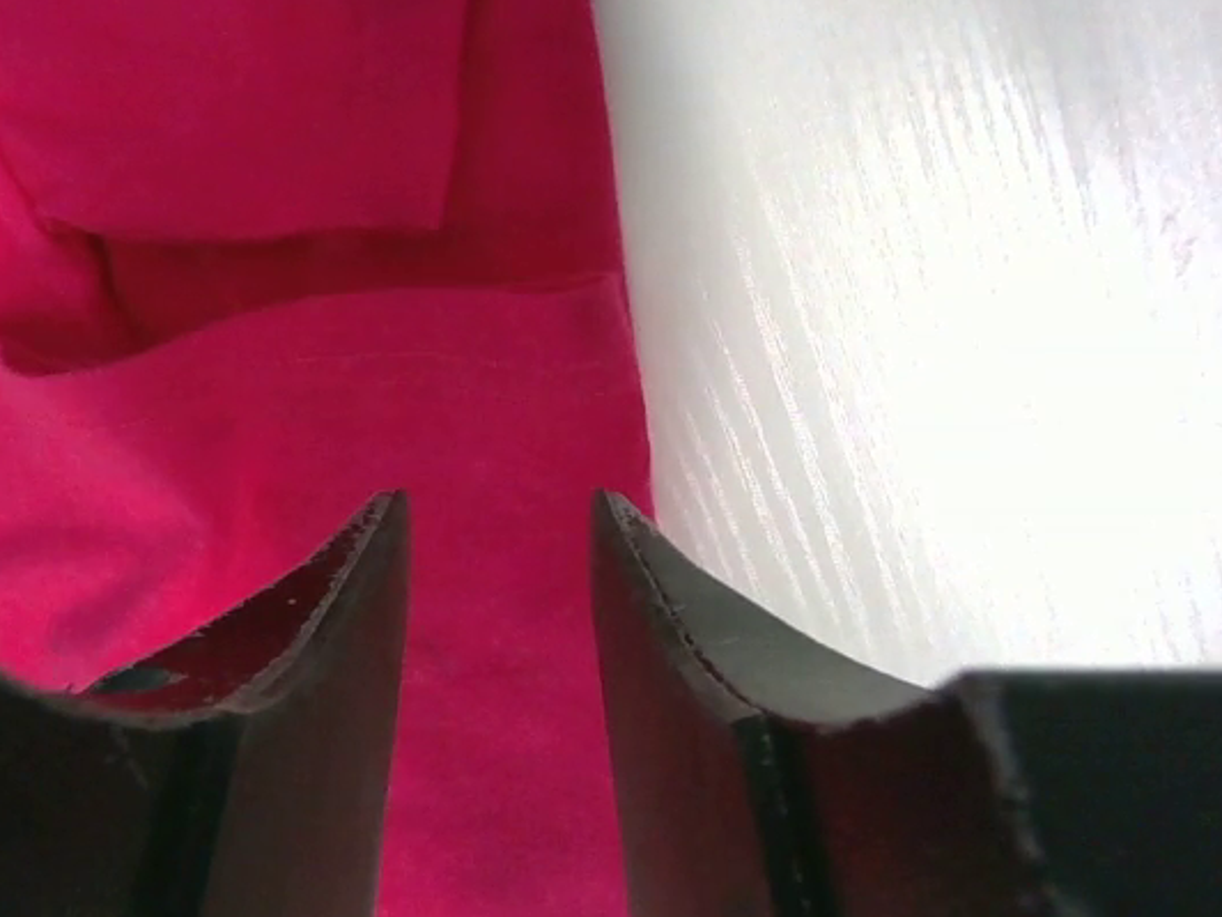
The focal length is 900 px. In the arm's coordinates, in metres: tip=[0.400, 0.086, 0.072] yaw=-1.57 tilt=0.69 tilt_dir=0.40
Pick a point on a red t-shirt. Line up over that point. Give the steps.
Red t-shirt: at (219, 86)
Going straight down, the gripper lands at: (568, 428)
Gap right in the image ≈ -0.074 m
Gap up in the image ≈ 0.071 m
Image right, in the arm's axes = (cos(yaw), sin(yaw)) = (cos(-1.57), sin(-1.57)) = (0.001, -1.000)
Image up, in the arm's axes = (-sin(yaw), cos(yaw)) = (1.000, 0.001)
Move = gap right × image right + gap up × image up = -0.074 × (0.001, -1.000) + 0.071 × (1.000, 0.001) = (0.071, 0.074) m
Goal = tip + move = (0.400, 0.086) + (0.071, 0.074) = (0.471, 0.160) m
Distance to move = √(0.071² + 0.074²) = 0.103 m
Lined up before moving (within 0.02 m)? 0.103 ≥ 0.02, so no
